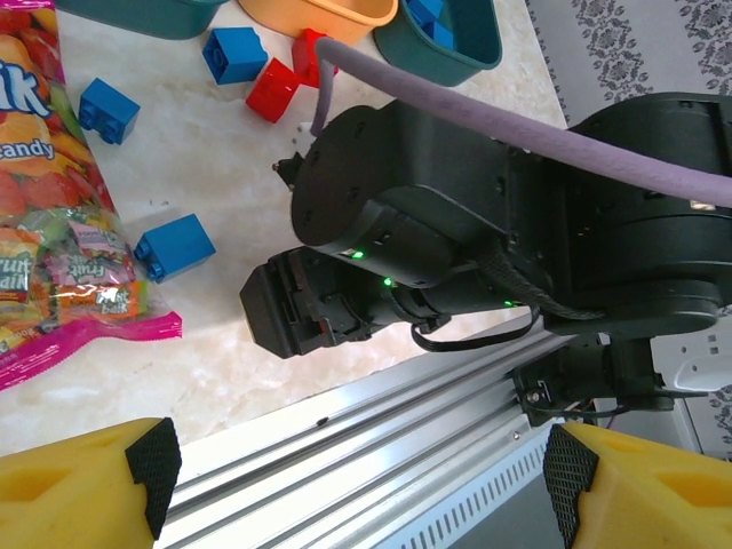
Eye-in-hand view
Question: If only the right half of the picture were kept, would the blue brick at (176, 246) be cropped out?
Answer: Yes

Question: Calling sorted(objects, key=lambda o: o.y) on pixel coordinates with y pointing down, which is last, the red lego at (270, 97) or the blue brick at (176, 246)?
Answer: The blue brick

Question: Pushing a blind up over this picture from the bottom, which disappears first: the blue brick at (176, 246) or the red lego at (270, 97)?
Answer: The blue brick

